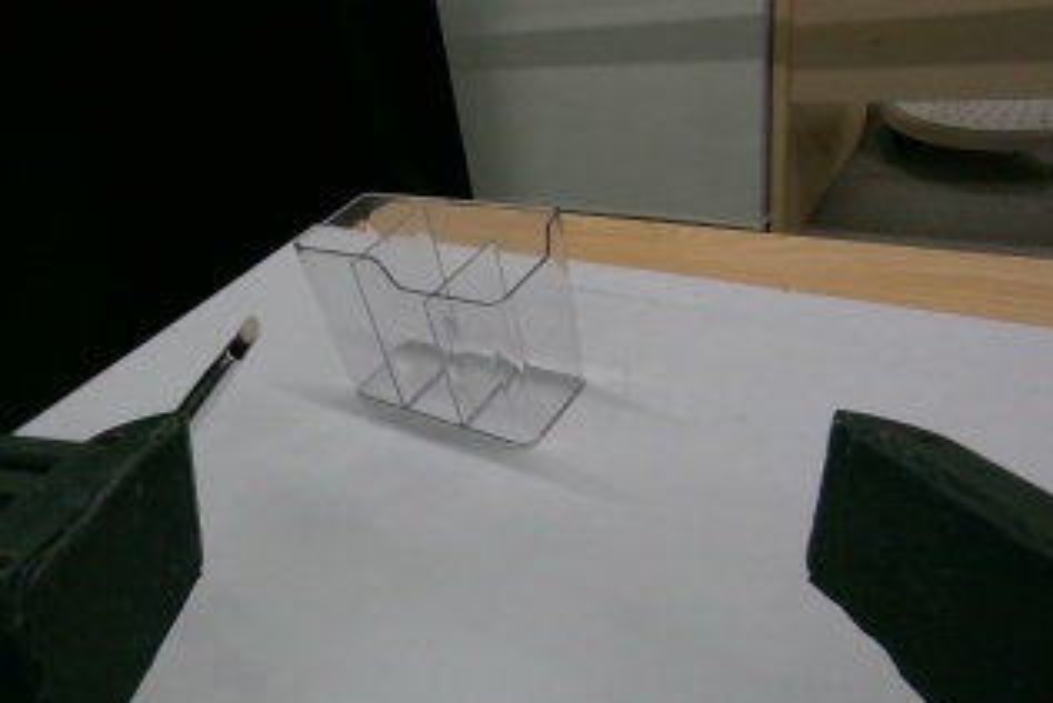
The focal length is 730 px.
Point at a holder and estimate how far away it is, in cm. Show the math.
Pixel: (438, 274)
Edges: (322, 307), (575, 328)
Size in pixels = √((575 − 322)² + (328 − 307)²) = 254 px
True size ≈ 13.3 cm
Depth = focal length × true size ÷ size in pixels = 730 × 13.3 ÷ 254 = 38.2 cm
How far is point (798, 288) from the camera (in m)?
0.434
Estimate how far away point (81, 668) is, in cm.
6.7
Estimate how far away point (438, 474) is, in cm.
35.9
